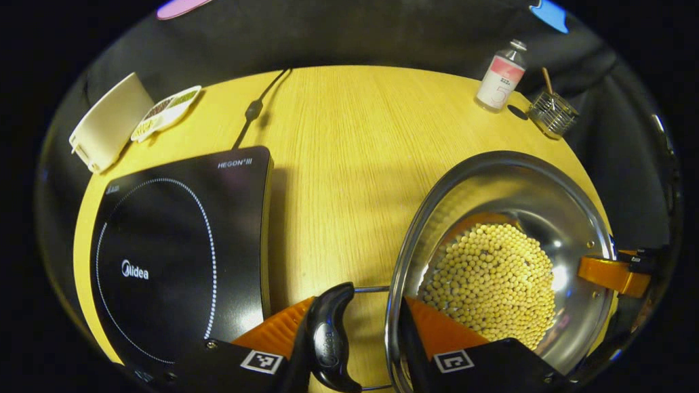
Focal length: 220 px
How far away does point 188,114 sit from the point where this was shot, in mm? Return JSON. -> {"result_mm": 279}
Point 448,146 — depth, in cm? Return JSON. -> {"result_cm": 23.8}
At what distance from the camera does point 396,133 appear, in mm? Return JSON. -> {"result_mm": 244}
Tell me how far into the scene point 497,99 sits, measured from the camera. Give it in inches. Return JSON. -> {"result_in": 10.7}
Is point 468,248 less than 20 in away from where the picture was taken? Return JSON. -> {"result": true}
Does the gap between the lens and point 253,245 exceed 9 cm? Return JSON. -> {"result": true}
